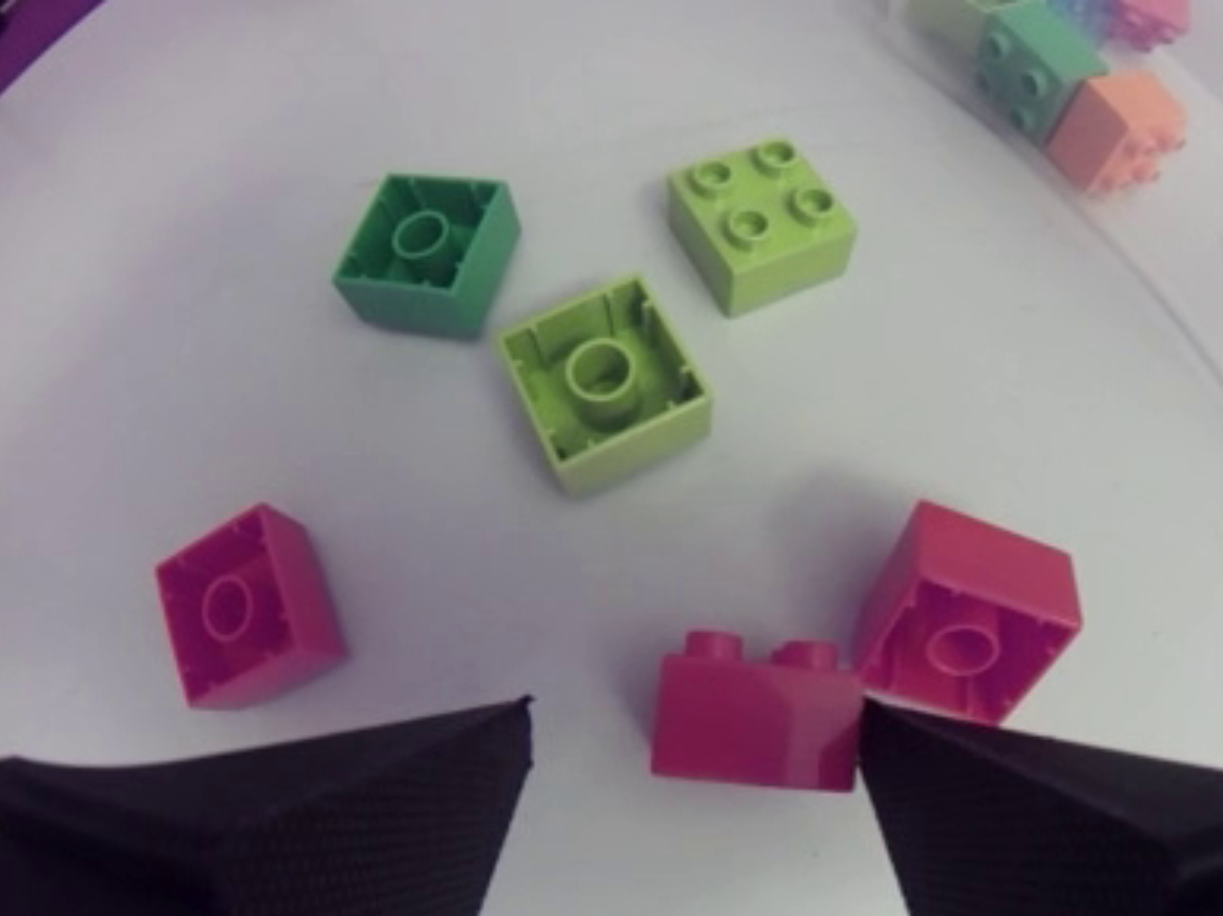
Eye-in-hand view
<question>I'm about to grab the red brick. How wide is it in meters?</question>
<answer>0.020 metres</answer>
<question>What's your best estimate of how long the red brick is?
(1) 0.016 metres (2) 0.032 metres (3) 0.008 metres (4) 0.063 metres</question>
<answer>2</answer>
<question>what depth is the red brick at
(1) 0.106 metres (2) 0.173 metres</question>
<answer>1</answer>
